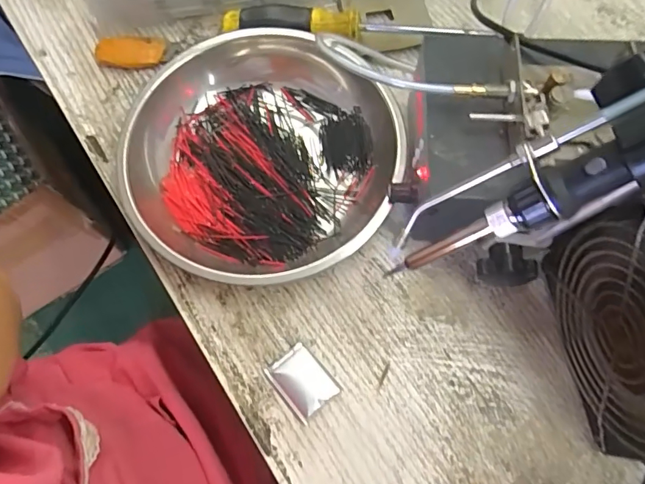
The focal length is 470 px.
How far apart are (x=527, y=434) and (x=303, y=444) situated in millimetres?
134

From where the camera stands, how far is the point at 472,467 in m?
0.277

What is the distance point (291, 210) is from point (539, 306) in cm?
17.6

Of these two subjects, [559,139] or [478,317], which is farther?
[478,317]

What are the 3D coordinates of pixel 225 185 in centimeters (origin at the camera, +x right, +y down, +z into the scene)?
(-6.8, -4.0, 33.2)

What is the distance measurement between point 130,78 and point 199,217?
0.457 feet

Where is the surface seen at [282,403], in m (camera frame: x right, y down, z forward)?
(-0.025, 0.100, 0.292)

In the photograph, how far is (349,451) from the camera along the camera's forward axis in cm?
28.1

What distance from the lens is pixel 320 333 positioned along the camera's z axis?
30.6cm

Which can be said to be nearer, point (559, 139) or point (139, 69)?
point (559, 139)

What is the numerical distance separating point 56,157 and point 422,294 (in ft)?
3.935

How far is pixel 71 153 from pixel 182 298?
113.8 cm

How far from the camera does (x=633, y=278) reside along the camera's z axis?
22.4 centimetres

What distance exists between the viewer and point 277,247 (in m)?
0.316

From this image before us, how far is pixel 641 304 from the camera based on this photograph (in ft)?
0.729

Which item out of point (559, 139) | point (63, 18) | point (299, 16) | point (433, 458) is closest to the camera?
point (559, 139)

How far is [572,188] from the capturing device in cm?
17.3

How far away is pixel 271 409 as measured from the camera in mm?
291

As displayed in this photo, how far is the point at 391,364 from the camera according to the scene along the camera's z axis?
0.297m

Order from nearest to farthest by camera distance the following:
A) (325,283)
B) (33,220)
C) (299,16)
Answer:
1. (325,283)
2. (299,16)
3. (33,220)

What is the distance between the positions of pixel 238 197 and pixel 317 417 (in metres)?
0.154

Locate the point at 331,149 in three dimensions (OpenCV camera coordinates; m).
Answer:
(0.006, -0.068, 0.345)

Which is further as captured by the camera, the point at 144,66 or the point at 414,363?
the point at 144,66
